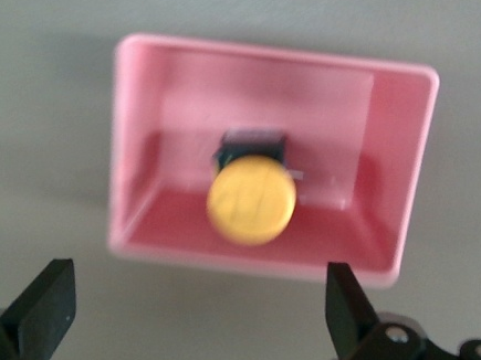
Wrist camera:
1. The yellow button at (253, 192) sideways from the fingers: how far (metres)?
Right 0.021 m
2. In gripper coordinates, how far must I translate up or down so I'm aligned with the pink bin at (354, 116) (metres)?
Up 0.049 m
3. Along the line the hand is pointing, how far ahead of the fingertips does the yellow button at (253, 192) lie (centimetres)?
Around 3.7 cm
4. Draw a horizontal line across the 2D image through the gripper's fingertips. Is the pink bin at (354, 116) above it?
Yes
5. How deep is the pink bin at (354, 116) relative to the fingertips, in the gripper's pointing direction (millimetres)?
Around 105 mm
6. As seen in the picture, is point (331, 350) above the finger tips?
No
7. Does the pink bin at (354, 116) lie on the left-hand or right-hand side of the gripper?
Right
